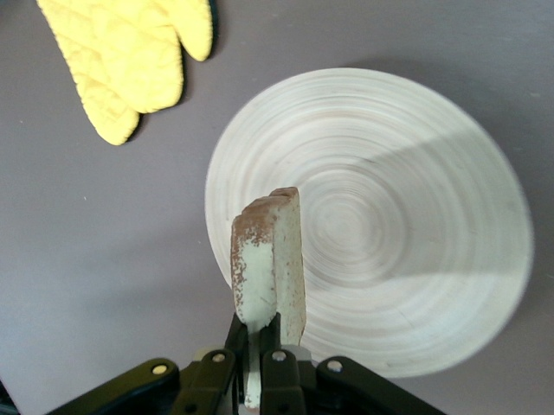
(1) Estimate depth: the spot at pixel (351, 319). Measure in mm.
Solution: Estimated at 354 millimetres.
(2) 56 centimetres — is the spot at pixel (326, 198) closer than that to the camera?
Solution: Yep.
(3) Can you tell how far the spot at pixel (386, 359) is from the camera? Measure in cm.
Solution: It's about 33.4 centimetres away.
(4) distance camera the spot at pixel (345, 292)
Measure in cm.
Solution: It's roughly 35.3 centimetres from the lens.
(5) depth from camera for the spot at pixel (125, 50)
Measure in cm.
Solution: Roughly 38.4 centimetres.
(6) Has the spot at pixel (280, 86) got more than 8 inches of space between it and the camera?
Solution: Yep.
